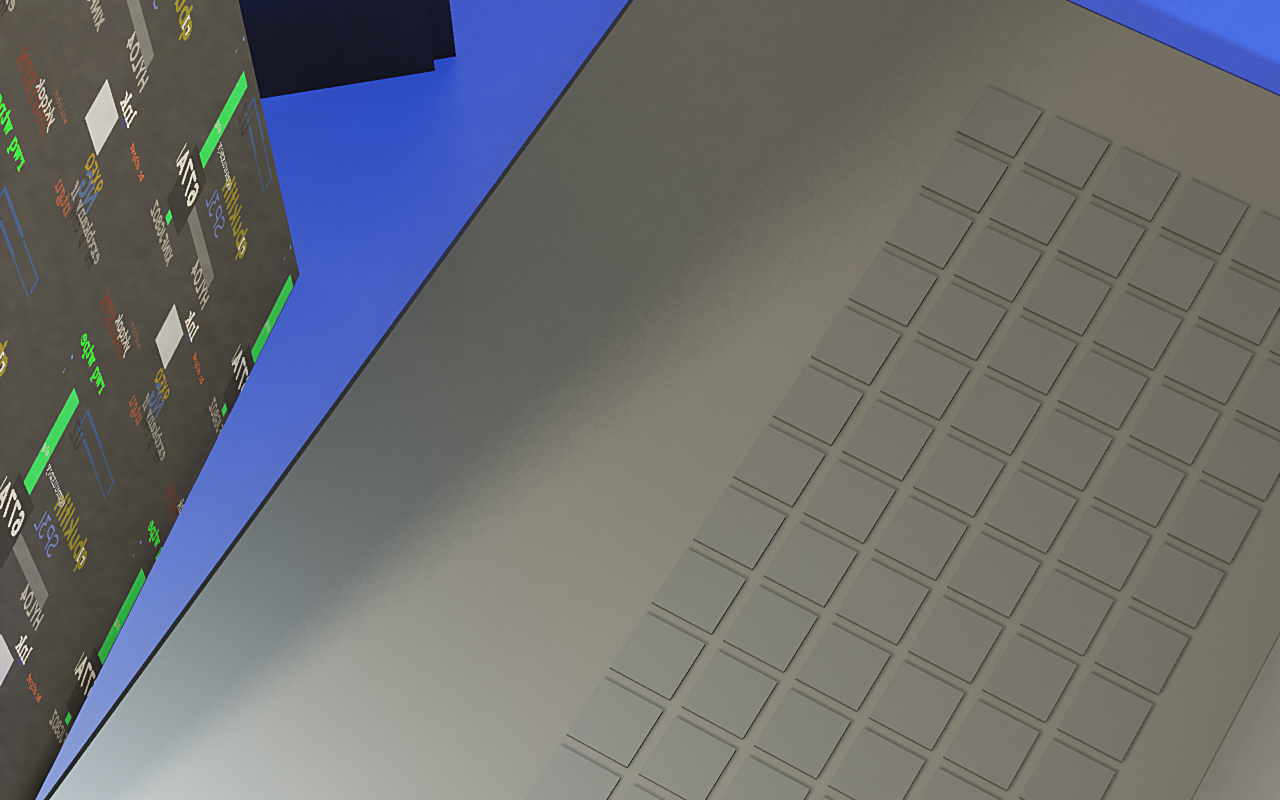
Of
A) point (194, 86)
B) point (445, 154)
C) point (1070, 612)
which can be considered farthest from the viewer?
point (445, 154)

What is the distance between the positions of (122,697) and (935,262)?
0.223 meters

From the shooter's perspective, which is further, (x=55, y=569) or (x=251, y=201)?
(x=251, y=201)

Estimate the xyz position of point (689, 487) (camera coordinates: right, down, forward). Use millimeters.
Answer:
(12, 21, 690)

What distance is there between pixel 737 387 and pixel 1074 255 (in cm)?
9.1

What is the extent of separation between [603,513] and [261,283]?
0.102 m

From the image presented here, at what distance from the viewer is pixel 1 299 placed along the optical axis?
56.2cm

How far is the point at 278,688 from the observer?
2.188ft

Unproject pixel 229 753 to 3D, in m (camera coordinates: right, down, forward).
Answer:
(-0.093, 0.080, 0.659)

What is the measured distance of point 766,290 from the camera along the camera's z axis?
71.7cm

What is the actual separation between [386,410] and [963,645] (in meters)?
0.149

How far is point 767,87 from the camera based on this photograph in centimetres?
74.6

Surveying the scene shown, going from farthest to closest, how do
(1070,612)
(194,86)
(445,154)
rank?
(445,154) → (1070,612) → (194,86)

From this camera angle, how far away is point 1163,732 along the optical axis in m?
0.658

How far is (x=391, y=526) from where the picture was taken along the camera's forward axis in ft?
2.253

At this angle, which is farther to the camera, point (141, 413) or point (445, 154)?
point (445, 154)

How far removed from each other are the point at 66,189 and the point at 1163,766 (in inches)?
10.75

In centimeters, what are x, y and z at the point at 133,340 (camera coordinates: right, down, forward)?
(-11.0, -1.3, 63.7)

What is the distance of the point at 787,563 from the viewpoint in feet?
2.228

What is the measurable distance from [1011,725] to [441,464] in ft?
0.485

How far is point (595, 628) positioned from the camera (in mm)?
673

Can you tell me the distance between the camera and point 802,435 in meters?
0.697
